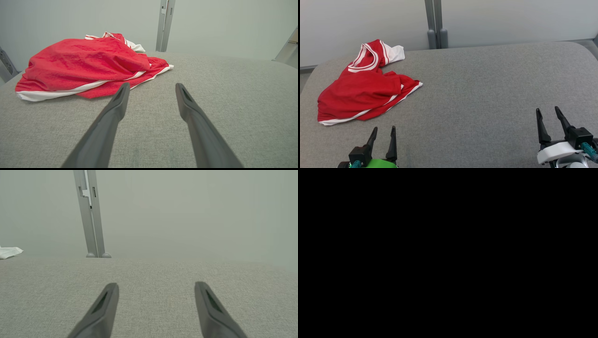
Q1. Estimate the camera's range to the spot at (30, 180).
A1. 72.9 cm.

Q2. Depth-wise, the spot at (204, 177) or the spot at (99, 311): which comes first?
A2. It looks like the spot at (99, 311) is nearer.

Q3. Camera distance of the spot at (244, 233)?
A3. The camera is 78.9 cm from the spot at (244, 233).

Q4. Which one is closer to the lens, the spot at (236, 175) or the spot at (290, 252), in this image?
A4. The nearer one is the spot at (236, 175).

